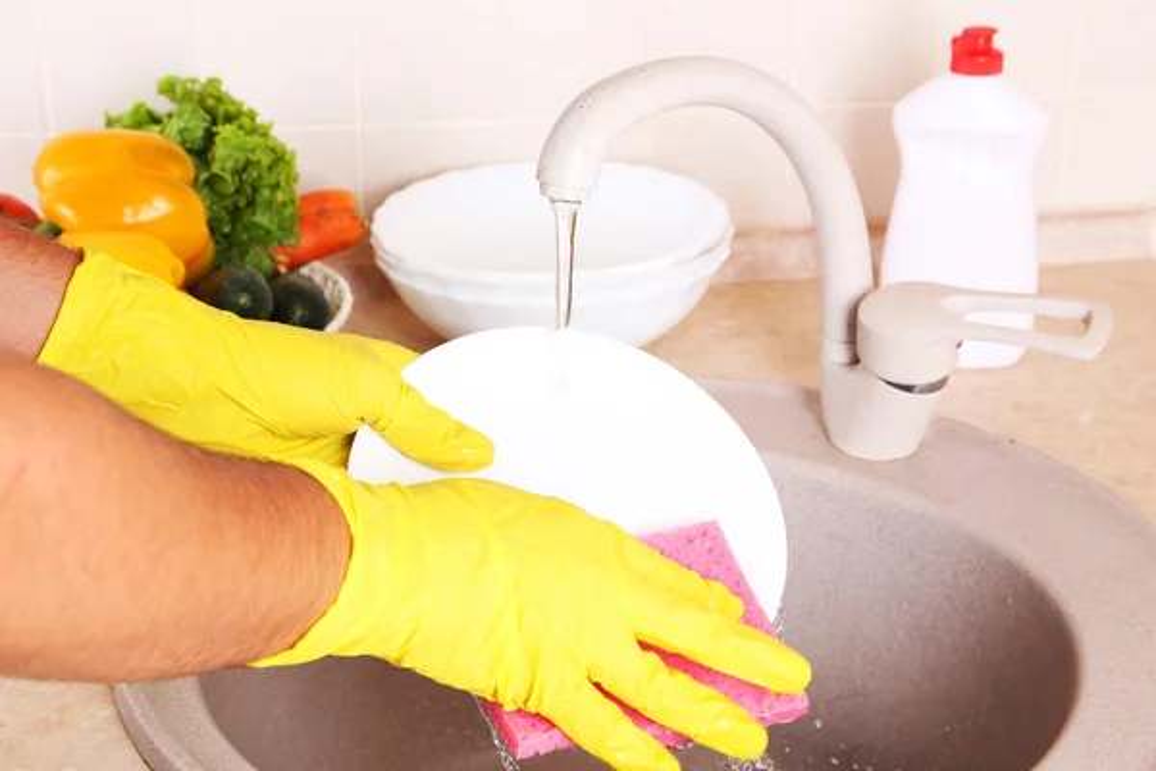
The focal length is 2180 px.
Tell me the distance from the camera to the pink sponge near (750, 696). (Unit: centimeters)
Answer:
99 cm.
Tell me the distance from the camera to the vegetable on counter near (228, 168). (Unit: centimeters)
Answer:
128 cm.
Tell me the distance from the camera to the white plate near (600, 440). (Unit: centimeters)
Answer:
113 cm.
